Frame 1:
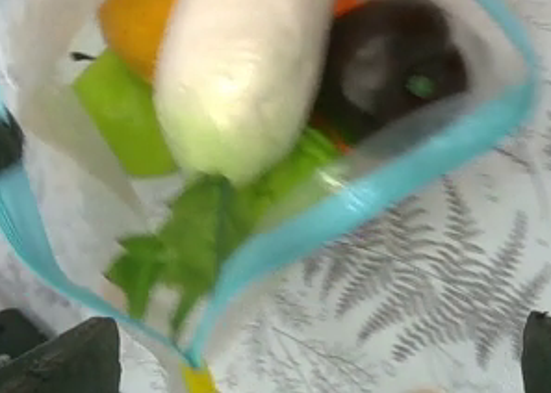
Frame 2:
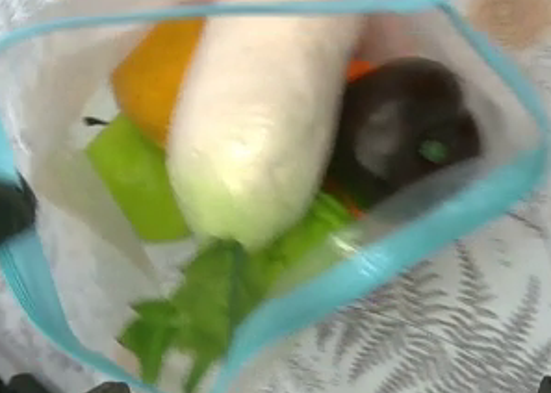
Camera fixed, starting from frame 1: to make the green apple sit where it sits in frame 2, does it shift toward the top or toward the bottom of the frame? Toward the bottom
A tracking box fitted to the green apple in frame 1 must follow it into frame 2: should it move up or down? Down
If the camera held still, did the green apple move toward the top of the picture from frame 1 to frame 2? No
